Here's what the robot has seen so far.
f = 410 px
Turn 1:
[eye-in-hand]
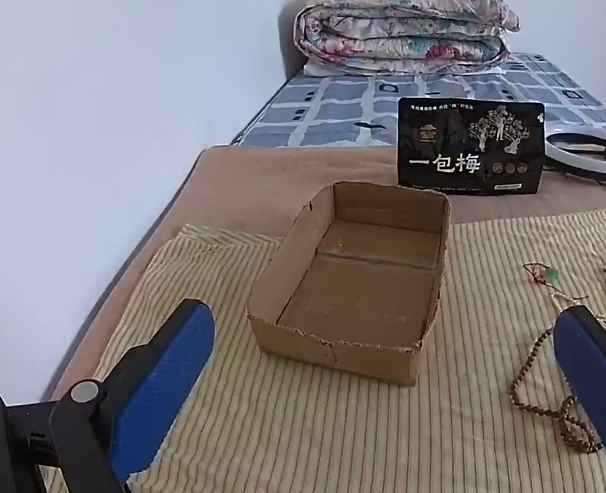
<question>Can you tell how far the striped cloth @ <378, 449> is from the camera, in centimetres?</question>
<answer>32.2 cm or so.</answer>
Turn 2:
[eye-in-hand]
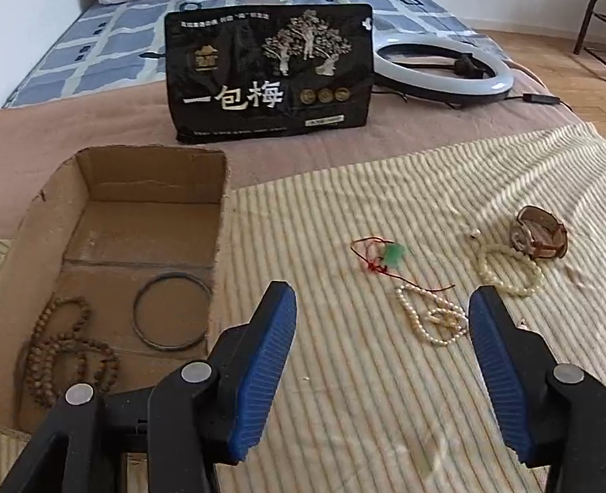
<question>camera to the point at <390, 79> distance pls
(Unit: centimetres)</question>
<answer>52.0 cm or so.</answer>
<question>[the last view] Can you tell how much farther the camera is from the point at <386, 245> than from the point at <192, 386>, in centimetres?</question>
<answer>27.6 cm.</answer>
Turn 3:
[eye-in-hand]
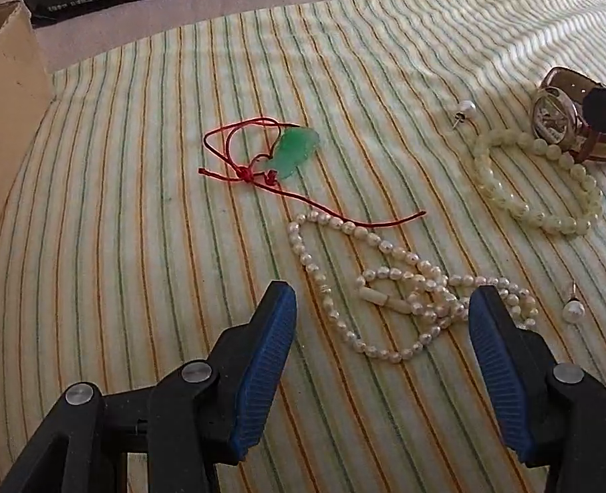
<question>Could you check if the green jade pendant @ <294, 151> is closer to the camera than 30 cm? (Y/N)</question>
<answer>Y</answer>
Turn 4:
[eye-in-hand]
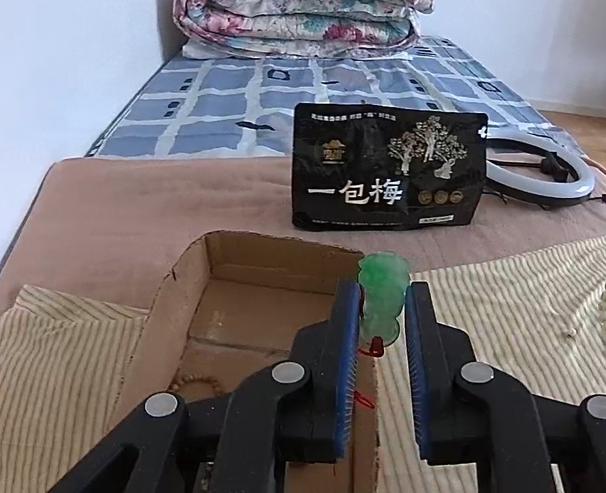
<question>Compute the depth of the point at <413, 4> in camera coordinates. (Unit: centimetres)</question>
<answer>It's 96.8 cm away.</answer>
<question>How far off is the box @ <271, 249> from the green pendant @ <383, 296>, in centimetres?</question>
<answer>I get 28.3 cm.</answer>
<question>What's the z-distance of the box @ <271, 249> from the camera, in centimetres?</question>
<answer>It's about 39.5 cm away.</answer>
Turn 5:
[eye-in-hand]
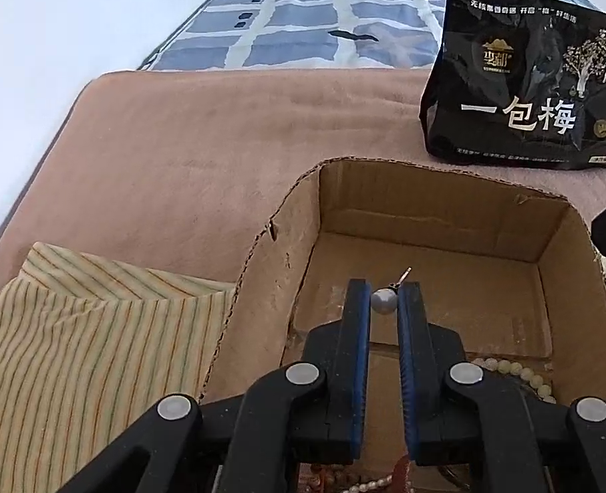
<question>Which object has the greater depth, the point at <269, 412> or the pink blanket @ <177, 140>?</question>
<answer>I think the pink blanket @ <177, 140>.</answer>
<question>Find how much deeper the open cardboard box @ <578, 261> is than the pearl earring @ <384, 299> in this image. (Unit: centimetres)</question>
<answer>Around 7.0 cm, I think.</answer>
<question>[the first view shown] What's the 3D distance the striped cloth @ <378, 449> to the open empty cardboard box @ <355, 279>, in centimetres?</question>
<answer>Approximately 21.5 cm.</answer>
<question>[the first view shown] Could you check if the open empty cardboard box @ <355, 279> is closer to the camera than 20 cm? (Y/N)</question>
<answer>N</answer>
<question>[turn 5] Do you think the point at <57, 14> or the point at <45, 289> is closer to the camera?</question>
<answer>Pretty sure it's the point at <45, 289>.</answer>
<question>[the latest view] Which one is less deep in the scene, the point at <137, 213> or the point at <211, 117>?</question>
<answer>The point at <137, 213>, it seems.</answer>
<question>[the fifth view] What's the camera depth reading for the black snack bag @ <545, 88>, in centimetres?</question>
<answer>It's about 27.5 cm away.</answer>
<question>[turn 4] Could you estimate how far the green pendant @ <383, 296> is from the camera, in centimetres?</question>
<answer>Looks like 11.8 cm.</answer>
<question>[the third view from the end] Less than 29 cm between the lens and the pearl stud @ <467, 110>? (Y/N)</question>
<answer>Y</answer>
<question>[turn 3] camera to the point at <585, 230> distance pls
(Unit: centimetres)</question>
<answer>13.9 cm from the camera.</answer>
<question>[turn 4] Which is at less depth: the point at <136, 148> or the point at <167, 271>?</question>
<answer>It looks like the point at <167, 271> is nearer.</answer>
